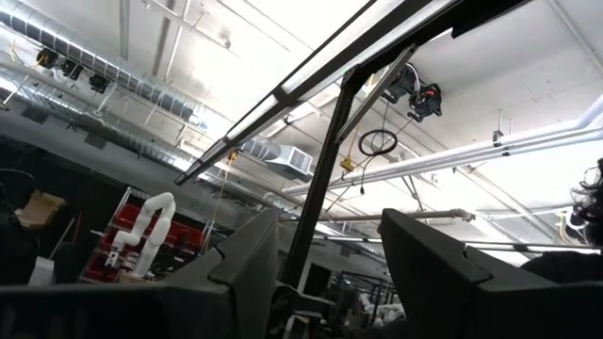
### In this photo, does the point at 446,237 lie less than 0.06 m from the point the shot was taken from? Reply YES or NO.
NO

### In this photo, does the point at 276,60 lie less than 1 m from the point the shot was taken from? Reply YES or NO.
NO

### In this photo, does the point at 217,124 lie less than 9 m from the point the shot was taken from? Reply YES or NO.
YES

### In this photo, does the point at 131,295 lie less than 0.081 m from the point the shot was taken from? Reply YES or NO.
YES

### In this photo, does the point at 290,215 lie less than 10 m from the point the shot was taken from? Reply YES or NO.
YES

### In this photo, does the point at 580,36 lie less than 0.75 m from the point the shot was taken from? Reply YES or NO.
NO

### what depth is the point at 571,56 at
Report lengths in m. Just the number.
1.88

